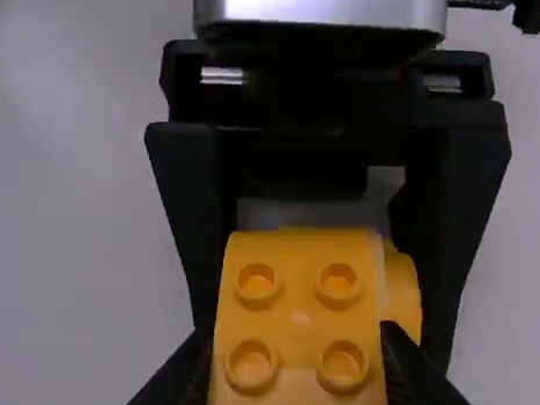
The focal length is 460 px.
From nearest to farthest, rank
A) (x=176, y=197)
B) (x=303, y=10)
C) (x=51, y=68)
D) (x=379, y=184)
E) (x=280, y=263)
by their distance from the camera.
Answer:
(x=303, y=10), (x=280, y=263), (x=176, y=197), (x=379, y=184), (x=51, y=68)

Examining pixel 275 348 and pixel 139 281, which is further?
pixel 139 281

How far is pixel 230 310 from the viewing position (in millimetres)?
91

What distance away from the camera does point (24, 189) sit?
0.201m

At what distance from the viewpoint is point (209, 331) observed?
8.9cm

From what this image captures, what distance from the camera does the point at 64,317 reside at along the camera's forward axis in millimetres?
163

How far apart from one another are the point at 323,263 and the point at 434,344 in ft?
0.172

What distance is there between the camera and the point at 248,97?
137mm

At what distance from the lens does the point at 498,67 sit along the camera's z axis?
0.800 feet

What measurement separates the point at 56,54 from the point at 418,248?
23.5cm

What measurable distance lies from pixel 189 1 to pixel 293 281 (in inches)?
10.38

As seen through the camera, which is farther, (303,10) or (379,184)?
(379,184)

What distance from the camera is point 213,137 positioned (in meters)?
0.123

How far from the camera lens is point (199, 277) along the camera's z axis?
0.124 m

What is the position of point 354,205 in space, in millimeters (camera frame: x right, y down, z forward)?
(36, 1, 189)

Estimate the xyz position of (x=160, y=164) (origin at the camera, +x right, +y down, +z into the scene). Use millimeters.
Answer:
(-29, -10, 123)

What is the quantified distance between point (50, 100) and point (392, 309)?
0.698 ft

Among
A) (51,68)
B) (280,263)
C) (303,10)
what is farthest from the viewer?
(51,68)

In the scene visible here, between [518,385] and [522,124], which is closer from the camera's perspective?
[518,385]

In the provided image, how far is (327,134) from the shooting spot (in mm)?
133

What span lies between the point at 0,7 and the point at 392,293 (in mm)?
325

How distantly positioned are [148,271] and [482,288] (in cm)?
12.3

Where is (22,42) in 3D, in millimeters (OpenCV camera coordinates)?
(-149, -96, 276)
